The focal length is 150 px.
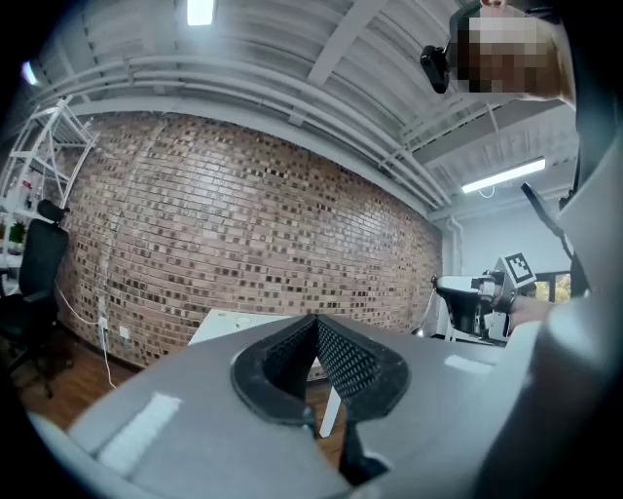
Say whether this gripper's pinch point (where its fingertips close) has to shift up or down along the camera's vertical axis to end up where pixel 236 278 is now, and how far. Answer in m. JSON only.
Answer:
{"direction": "down", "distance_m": 0.181}

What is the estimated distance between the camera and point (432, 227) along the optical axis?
2515mm

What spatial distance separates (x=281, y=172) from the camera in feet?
4.08

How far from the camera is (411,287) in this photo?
192.8 centimetres

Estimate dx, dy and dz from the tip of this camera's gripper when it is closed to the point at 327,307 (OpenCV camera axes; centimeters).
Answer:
(12.4, 51.2, 119.2)

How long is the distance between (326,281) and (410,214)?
1.86m

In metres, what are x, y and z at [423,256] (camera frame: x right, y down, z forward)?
(1.914, 0.176, 2.196)

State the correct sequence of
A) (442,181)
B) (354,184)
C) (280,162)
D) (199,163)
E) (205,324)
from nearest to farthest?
(205,324), (199,163), (280,162), (354,184), (442,181)

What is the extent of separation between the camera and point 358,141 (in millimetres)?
1373

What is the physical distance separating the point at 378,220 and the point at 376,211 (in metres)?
0.11

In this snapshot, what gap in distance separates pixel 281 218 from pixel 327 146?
1.07 metres

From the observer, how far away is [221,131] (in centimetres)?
101.8

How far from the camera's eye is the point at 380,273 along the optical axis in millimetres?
1645

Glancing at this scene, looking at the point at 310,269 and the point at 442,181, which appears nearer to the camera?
the point at 310,269

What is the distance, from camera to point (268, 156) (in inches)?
47.28

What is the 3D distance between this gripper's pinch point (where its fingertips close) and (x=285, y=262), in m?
1.10

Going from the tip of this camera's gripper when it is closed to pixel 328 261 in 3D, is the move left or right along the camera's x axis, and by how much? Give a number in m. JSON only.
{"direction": "right", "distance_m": 0.133}

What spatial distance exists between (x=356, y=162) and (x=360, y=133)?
462 millimetres

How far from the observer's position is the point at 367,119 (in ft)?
3.56

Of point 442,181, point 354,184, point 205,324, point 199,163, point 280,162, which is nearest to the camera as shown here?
point 205,324

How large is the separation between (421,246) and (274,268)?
238.5 centimetres

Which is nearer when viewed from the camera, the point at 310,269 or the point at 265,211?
the point at 265,211

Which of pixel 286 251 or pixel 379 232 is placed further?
pixel 379 232

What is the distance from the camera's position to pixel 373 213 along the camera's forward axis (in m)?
1.70

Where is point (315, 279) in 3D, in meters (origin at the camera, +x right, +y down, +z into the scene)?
(0.022, 0.289, 1.283)

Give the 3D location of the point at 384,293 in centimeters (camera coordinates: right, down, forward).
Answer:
(87.7, 57.9, 165.3)

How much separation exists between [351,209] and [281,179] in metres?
0.79
